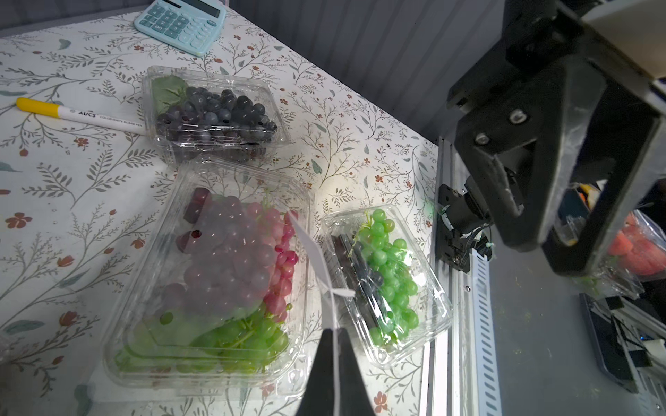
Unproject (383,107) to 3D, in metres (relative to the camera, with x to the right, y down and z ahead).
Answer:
(0.149, -0.274, 0.684)

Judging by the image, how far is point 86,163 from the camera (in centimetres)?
27.8

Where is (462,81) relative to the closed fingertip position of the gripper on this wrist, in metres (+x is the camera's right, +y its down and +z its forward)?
(0.075, -0.119, 0.039)

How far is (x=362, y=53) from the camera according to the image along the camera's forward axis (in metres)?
0.622

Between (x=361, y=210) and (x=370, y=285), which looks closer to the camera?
(x=370, y=285)

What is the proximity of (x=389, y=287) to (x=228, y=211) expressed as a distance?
21.2 centimetres

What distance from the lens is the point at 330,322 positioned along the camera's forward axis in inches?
3.58

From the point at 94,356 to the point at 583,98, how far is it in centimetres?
36.3

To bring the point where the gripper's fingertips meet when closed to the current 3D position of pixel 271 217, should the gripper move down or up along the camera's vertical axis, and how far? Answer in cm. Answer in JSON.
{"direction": "up", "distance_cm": 3.9}

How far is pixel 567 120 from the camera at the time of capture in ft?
0.301

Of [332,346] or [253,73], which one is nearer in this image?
[332,346]

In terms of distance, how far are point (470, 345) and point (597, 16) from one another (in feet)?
1.262

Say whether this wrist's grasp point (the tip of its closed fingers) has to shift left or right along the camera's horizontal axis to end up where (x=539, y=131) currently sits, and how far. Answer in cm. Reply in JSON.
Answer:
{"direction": "right", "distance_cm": 8.7}

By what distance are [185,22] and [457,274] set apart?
69.4cm

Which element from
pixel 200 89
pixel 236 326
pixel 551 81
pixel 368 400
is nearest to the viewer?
pixel 368 400

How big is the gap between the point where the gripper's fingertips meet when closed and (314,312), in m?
0.210

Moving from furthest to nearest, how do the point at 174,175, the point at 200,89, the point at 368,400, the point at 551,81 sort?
the point at 200,89 > the point at 174,175 > the point at 551,81 > the point at 368,400

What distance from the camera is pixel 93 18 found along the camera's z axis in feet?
1.339

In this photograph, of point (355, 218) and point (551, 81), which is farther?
point (355, 218)

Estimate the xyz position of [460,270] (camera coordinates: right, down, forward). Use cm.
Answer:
(23.3, 10.8, 42.5)

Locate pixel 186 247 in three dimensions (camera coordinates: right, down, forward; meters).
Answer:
(-0.139, 0.035, 0.220)

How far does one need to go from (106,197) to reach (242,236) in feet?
0.568

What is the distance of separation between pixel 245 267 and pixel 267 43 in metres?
0.575

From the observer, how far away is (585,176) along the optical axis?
0.113 metres

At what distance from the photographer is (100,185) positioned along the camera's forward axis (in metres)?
0.271

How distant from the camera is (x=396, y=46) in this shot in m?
0.583

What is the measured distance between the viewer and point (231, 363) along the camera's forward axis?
7.84 inches
